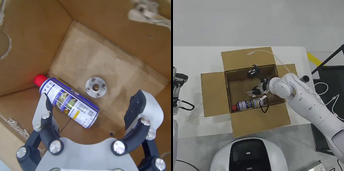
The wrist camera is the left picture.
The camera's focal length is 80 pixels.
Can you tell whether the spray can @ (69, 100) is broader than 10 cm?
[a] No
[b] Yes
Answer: [a]
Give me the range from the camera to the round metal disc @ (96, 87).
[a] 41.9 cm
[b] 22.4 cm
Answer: [b]
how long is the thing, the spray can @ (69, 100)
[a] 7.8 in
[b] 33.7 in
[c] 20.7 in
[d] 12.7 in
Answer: [a]
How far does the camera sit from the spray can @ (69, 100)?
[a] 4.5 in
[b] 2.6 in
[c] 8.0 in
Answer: [c]
